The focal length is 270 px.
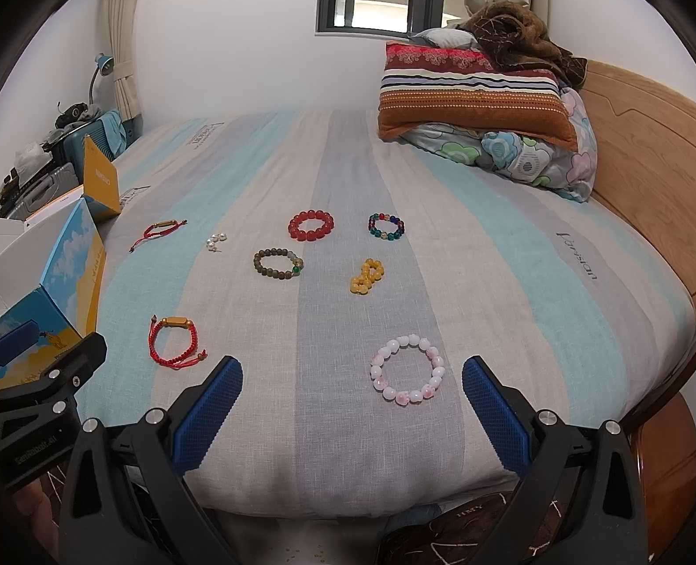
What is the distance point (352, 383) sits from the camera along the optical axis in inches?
8.98

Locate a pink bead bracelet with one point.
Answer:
(408,369)

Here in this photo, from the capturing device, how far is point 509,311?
0.955 feet

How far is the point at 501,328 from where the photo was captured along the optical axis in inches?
10.76

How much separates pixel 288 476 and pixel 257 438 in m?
0.04

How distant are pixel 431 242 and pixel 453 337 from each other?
170 mm

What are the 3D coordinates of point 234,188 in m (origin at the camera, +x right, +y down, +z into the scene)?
(-0.243, -0.200, 0.517)

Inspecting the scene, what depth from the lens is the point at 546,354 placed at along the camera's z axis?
9.56 inches

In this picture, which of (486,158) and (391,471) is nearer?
(391,471)

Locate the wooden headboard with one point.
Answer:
[648,152]

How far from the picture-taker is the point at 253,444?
0.18 meters

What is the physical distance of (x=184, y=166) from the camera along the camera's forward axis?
66.6cm

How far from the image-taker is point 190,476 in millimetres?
151

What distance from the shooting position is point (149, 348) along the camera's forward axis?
230 millimetres

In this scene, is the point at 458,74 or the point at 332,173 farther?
the point at 458,74

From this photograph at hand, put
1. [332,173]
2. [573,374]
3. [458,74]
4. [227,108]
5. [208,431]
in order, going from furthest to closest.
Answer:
[227,108]
[458,74]
[332,173]
[573,374]
[208,431]

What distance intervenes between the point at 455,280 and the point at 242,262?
0.28m

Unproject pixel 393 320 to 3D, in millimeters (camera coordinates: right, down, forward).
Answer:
(48, 40, 280)

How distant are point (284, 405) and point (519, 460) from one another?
192 millimetres
